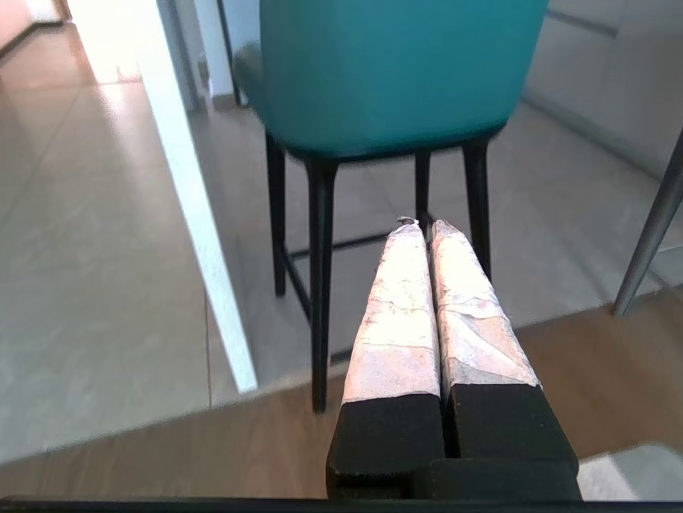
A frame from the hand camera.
the surface at [681, 242] observed depth (cm) = 133
the surface at [616, 142] depth (cm) = 175
the surface at [202, 171] depth from viewpoint (cm) = 70
the surface at [223, 122] distance from lens (cm) = 221
line length the surface at [223, 122] to the surface at [681, 242] (cm) = 191
line length the surface at [173, 213] to the surface at [202, 171] (cm) = 98
